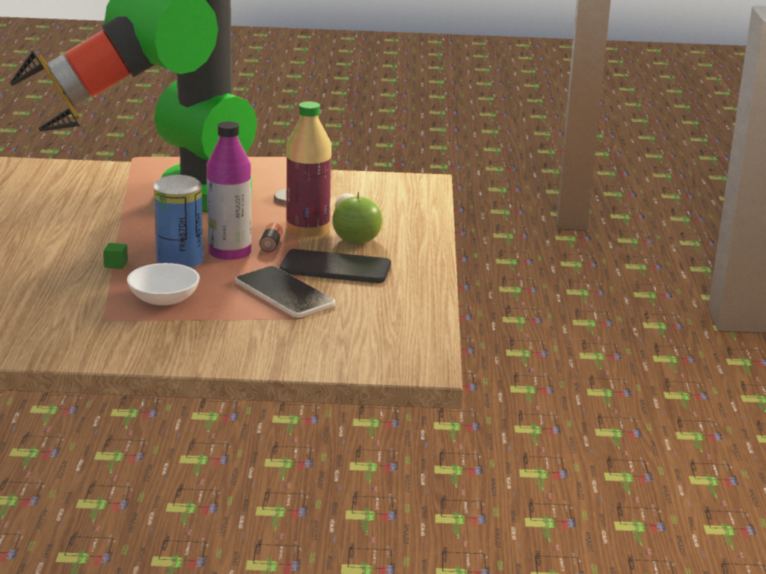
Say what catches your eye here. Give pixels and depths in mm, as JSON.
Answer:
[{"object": "bowl", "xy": [163, 283], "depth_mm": 1997}, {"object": "battery", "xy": [271, 237], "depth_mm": 2108}]

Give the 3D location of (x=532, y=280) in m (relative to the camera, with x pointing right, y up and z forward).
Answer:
(0.440, 0.019, 4.282)

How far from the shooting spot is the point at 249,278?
201.9 cm

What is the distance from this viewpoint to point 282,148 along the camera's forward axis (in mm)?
5215

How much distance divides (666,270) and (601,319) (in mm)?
420

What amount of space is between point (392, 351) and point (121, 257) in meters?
0.439

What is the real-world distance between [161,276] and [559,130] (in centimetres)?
366.5

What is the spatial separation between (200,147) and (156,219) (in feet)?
0.678

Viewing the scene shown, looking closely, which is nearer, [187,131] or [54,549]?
[187,131]

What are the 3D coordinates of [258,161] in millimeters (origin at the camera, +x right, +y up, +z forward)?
(-209, 210, 2449)

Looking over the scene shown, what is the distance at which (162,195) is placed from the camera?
6.571 ft

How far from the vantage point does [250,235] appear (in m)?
2.100

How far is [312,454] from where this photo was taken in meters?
3.385

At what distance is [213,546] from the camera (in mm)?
3050

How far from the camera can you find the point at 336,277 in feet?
6.700

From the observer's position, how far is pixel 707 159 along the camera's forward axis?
525.6 centimetres

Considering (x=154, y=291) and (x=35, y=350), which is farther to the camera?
(x=154, y=291)

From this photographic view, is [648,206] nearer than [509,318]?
No
